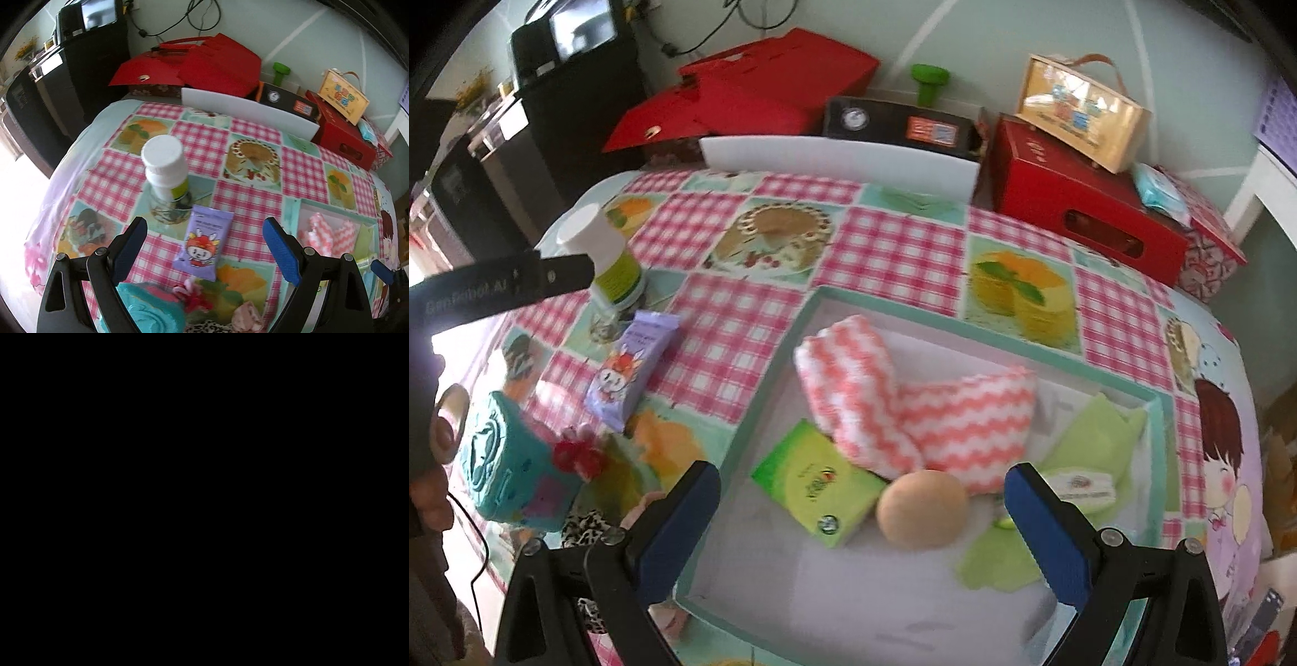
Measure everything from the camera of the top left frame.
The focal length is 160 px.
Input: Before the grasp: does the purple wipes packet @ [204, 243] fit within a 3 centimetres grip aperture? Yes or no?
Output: no
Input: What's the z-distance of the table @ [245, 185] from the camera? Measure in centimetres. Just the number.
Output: 26.9
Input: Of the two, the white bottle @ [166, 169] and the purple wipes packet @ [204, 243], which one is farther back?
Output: purple wipes packet
